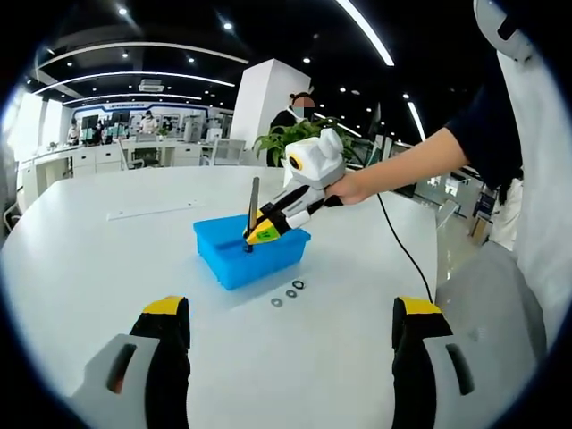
The spot at (433, 243) and the spot at (192, 307): which is further from the camera?
(A) the spot at (192, 307)
(B) the spot at (433, 243)
B
The spot at (332, 214) and the spot at (227, 225): which is further from the camera?
(A) the spot at (332, 214)
(B) the spot at (227, 225)
A
The spot at (347, 348) and the spot at (179, 343): which is further from the camera?
(A) the spot at (347, 348)
(B) the spot at (179, 343)
A
Depth to the spot at (178, 236), please.
(A) 0.32 m
(B) 0.59 m
A
How far apart, point to point, are the spot at (347, 348) and the spot at (192, 307)?
(A) 0.19 m
(B) 0.12 m
A
What's the as-the-crow-flies distance from the spot at (178, 236) to the spot at (227, 225)?
(A) 0.11 m
(B) 0.05 m
A
